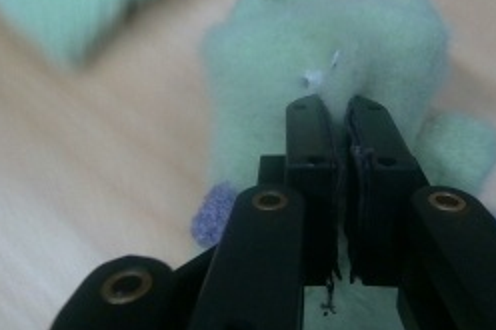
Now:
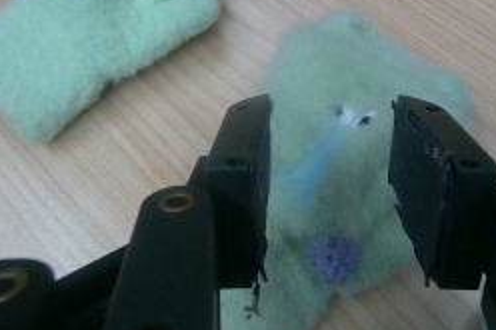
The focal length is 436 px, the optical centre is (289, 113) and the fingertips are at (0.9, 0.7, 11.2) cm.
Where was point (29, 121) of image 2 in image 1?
[60, 43]
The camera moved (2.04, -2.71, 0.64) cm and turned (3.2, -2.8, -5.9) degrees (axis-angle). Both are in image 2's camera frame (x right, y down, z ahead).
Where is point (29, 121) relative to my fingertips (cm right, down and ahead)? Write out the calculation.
In image 1: (60, 43)
Lens distortion: small
Corrected for the turn = (60, 43) rotated by (-3.2, 2.8, 5.9) degrees = (95, 48)
Parallax in y = 48 - 121 = -73 px
Pixels from centre = 48 - 113 = -65 px
Depth = (focal length × move down - pixels from centre × move ahead) / parallax = (436 × (-2.71) - (-65) × 0.64) / (-73) = (-1181.56 - (-41.6)) / (-73) = -1139.96 / (-73) = 15.6 cm
Right of the camera = (x - centre x) × depth / focal length = (29 - 289) × 15.6 / 436 = -9.3 cm
Down from the camera = (y - centre y) × depth / focal length = (121 - 113) × 15.6 / 436 = 0.3 cm
Offset = (right, down, depth) - fingertips = (-9.3, 0.3, 15.6) - (0.9, 0.7, 11.2) = (-10.2, -0.4, 4.4) cm
If I closed now, would that point be between the fingertips? no
